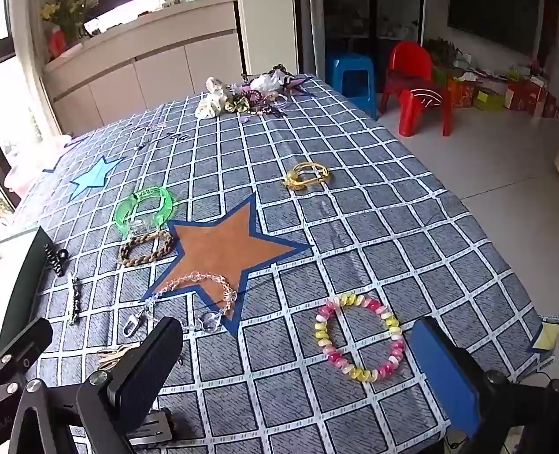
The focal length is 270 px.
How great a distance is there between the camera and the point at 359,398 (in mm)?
154

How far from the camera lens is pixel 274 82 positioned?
502 mm

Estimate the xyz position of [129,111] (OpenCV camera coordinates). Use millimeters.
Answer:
(-868, -670, 1285)

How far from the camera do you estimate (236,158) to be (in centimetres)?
36.9

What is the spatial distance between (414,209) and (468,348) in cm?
15.8

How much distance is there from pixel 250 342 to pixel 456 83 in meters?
2.423

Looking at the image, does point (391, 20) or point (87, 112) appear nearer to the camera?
point (87, 112)

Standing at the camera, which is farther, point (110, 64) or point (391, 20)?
point (391, 20)

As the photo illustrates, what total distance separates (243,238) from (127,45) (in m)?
1.453

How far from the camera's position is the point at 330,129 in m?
0.416

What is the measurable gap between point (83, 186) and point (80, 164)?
11.6 centimetres

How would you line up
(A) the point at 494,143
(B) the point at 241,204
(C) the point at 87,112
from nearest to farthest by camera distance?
(B) the point at 241,204 → (C) the point at 87,112 → (A) the point at 494,143

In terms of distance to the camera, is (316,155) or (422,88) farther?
(422,88)

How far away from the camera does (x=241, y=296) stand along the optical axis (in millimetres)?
220

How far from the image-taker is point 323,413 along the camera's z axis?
150 mm

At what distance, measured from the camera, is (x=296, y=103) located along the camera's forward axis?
506mm

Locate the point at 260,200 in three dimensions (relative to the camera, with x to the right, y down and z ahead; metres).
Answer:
(-0.022, -0.030, 0.302)

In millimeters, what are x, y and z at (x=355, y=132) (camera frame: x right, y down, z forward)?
(119, -151, 400)

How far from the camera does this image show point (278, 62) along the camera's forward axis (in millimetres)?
1242

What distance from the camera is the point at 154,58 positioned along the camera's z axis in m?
1.132

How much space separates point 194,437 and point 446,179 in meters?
1.418

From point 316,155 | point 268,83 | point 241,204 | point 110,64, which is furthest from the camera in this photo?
point 110,64

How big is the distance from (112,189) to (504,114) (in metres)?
3.067
